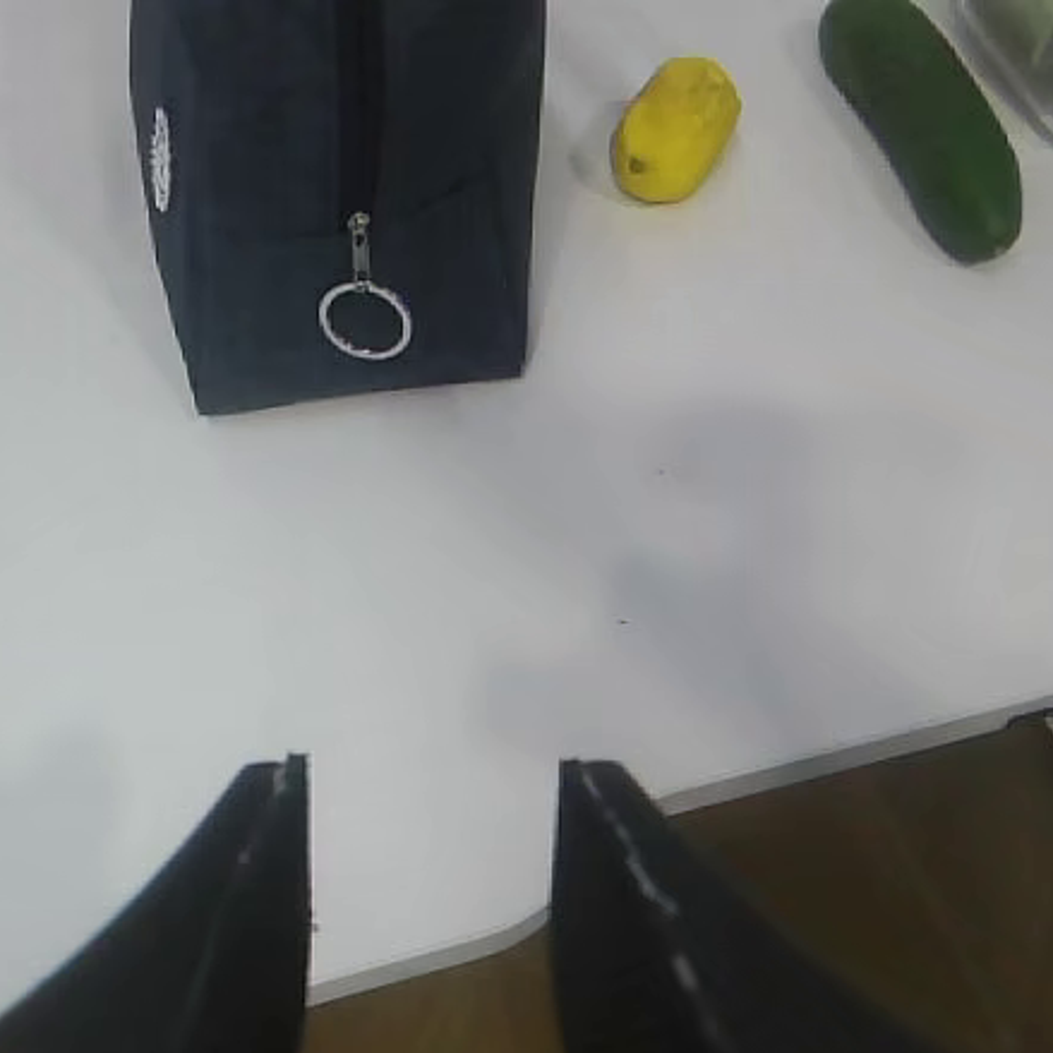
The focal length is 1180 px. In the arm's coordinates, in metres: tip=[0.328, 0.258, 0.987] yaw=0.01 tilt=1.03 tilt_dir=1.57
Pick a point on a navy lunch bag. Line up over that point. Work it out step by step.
Navy lunch bag: pixel (339, 142)
Where the gripper would land: below the picture
Gap right in the picture ≈ -0.023 m
Gap up in the picture ≈ 0.244 m
Picture right, in the arm's axes = (cos(yaw), sin(yaw)) = (cos(0.01), sin(0.01)) = (1.000, 0.010)
Picture up, in the arm's axes = (-sin(yaw), cos(yaw)) = (-0.010, 1.000)
Move = gap right × picture right + gap up × picture up = -0.023 × (1.000, 0.010) + 0.244 × (-0.010, 1.000) = (-0.025, 0.244) m
New position = tip + move = (0.328, 0.258) + (-0.025, 0.244) = (0.303, 0.502) m
Length of the move = √((-0.025)² + 0.244²) = 0.245 m
Lined up before the move (within 0.02 m)? 0.245 ≥ 0.02, so no
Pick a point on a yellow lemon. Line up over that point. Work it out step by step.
Yellow lemon: pixel (677, 128)
Where the gripper would land: below the picture
Gap right in the picture ≈ 0.103 m
Gap up in the picture ≈ 0.367 m
Picture right, in the arm's axes = (cos(yaw), sin(yaw)) = (cos(0.01), sin(0.01)) = (1.000, 0.010)
Picture up, in the arm's axes = (-sin(yaw), cos(yaw)) = (-0.010, 1.000)
Move = gap right × picture right + gap up × picture up = 0.103 × (1.000, 0.010) + 0.367 × (-0.010, 1.000) = (0.099, 0.368) m
New position = tip + move = (0.328, 0.258) + (0.099, 0.368) = (0.427, 0.626) m
Length of the move = √(0.099² + 0.368²) = 0.381 m
Lined up before the move (within 0.02 m)? 0.381 ≥ 0.02, so no
